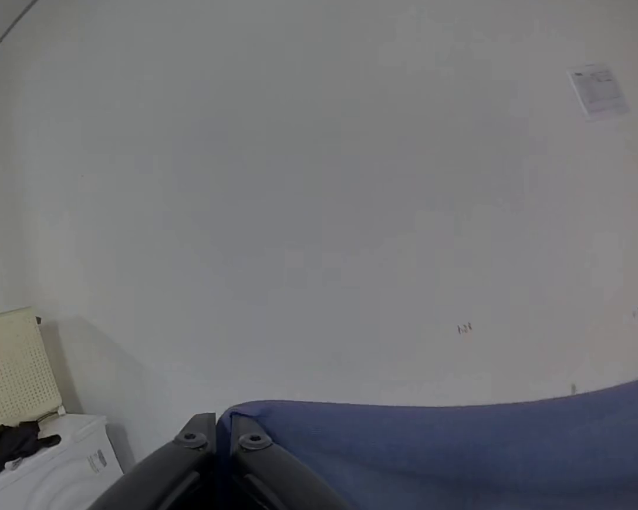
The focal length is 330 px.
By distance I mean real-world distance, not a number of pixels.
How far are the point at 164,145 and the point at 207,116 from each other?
175 mm

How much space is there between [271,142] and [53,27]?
142.1 cm

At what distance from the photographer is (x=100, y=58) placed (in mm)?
989

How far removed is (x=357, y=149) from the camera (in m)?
0.86

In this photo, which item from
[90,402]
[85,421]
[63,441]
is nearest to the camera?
[63,441]

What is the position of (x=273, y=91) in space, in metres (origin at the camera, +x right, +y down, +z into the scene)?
(-0.111, -0.471, 0.890)

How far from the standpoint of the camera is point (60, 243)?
1.07 metres

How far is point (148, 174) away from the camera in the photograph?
0.98m

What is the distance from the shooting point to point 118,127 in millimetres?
989

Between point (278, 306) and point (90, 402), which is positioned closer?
point (278, 306)

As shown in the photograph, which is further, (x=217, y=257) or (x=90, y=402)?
(x=90, y=402)

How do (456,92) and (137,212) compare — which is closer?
(456,92)

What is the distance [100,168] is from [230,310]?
28.56 inches

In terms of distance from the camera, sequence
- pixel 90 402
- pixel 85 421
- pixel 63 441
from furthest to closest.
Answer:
pixel 90 402 > pixel 85 421 > pixel 63 441

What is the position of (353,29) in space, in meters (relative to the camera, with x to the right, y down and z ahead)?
(0.137, -0.645, 0.837)

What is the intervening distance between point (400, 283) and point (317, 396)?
397 millimetres

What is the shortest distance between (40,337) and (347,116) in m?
1.38

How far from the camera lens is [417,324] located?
0.86 metres

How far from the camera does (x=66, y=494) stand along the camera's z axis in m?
0.66

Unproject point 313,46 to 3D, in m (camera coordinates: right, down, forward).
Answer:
(0.016, -0.603, 0.861)

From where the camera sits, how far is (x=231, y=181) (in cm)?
93.0

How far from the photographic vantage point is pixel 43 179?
1.08 m

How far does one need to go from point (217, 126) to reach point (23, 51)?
1.46 metres
